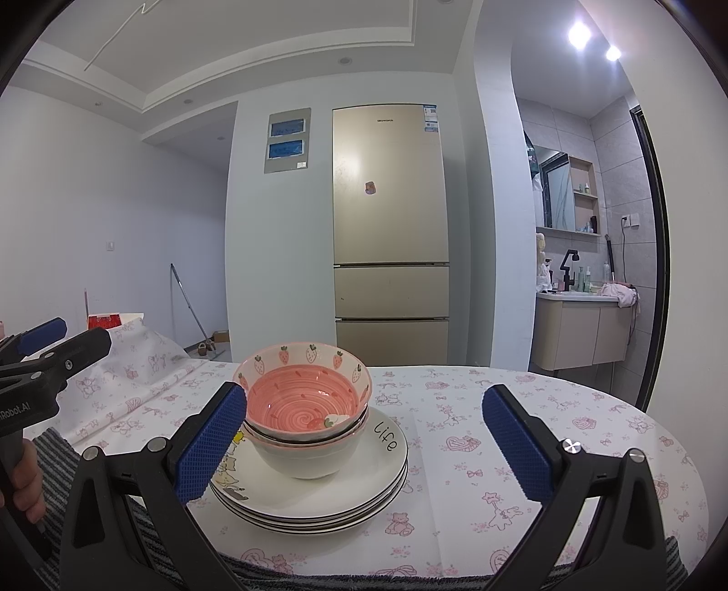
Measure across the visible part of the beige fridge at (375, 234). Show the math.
Physical size: about 51.2 cm
Endpoints: (334, 236), (446, 233)
Apparent size = sqrt((446 - 334)^2 + (236 - 233)^2) = 112 px
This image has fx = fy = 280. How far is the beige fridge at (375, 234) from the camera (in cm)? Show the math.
Depth = focal length * physical size / apparent size = 280 * 51.2 / 112 = 128.0 cm
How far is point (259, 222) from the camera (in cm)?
180.2
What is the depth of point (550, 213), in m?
1.556
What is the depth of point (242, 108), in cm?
169.2
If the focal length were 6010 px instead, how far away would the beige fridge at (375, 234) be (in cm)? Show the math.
Depth = focal length * physical size / apparent size = 6010 * 51.2 / 112 = 2747.4 cm
